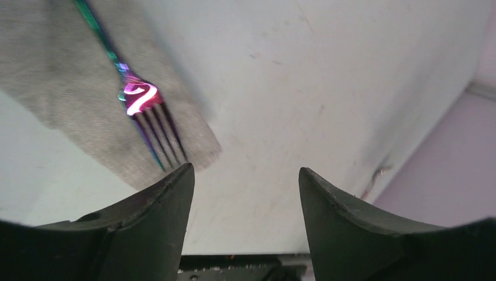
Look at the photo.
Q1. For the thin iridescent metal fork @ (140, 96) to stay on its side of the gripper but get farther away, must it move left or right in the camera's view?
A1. left

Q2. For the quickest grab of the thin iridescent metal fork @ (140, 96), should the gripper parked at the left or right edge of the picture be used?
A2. left

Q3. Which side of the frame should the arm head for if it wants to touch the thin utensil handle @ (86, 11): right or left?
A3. left

